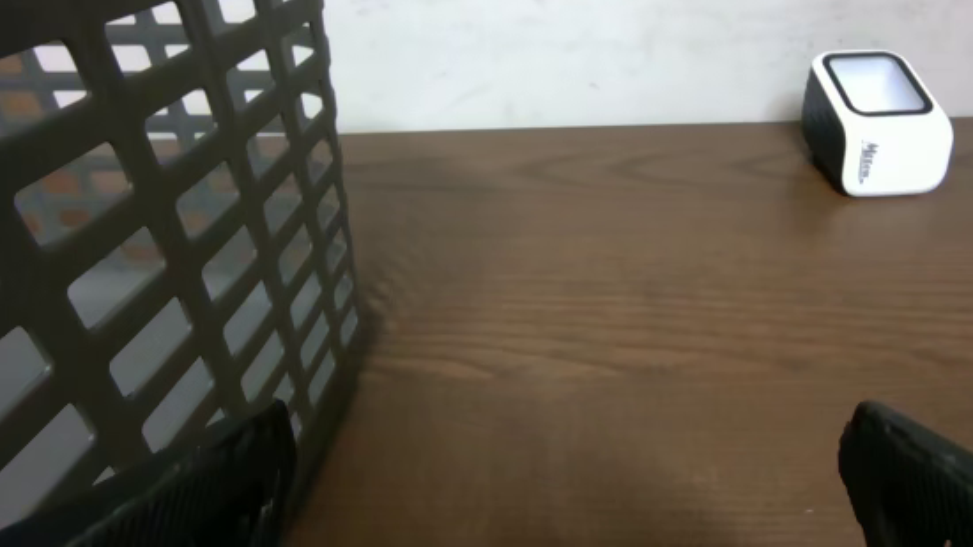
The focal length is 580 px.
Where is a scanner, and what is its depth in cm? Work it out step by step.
Pixel: (880, 124)
Endpoints: (802, 123), (950, 123)
Apparent size = 950 - 802 = 148 px
Real size ≈ 11.6 cm
Distance from the camera = focal length × real size / apparent size = 580 × 11.6 / 148 = 45.5 cm
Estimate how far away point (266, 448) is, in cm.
8.9
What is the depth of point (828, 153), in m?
0.482
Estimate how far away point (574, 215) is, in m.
0.464
